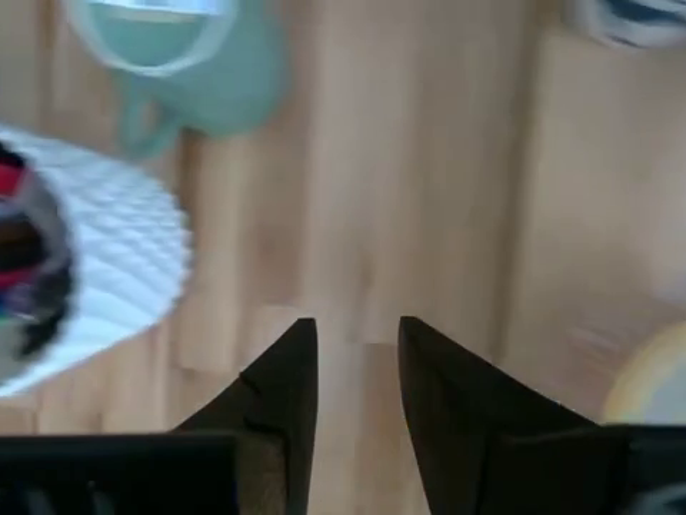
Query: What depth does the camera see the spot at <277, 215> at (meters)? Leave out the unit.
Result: 0.296
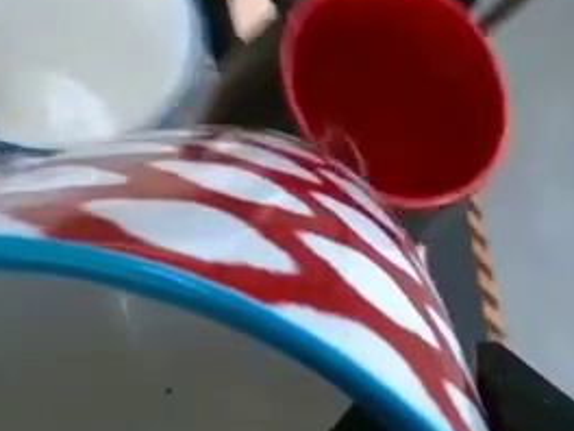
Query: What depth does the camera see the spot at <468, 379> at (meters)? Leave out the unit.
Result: 0.085
